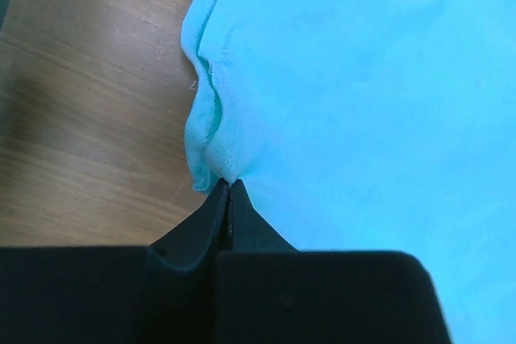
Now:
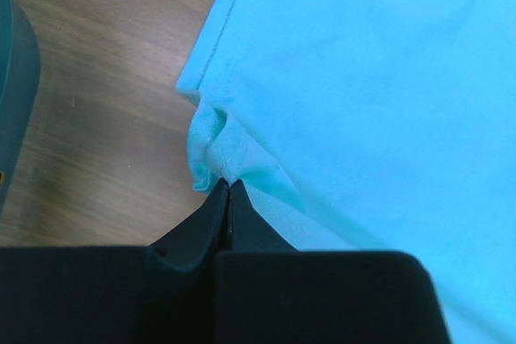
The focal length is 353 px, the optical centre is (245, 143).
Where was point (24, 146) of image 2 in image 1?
[0, 38]
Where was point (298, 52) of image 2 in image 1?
out of view
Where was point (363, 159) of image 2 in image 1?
[353, 71]
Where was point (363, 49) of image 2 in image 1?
out of view
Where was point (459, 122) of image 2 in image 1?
[439, 41]
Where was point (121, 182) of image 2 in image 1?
[112, 84]
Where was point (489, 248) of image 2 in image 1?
[455, 160]
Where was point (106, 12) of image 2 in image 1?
out of view
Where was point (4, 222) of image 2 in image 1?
out of view
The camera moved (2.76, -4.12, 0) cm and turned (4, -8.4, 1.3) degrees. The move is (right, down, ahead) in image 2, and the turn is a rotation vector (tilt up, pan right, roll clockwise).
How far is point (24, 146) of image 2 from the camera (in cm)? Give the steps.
In image 1: (0, 38)
Lens distortion: small
Without the rotation = (0, 38) rotated by (-4, 8.4, -1.3) degrees = (72, 76)
Shift in y = 76 - 146 = -70 px
Pixels from centre = 76 - 143 = -67 px
Depth = (focal length · move down - pixels from centre · move ahead) / shift = (353 · (-4.12) - (-67) · 0) / (-70) = (-1454.36 - 0) / (-70) = -1454.36 / (-70) = 20.8 cm
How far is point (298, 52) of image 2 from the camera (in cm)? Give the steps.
In image 1: out of view, so can't triangulate
Estimated depth ≈ 20.4 cm
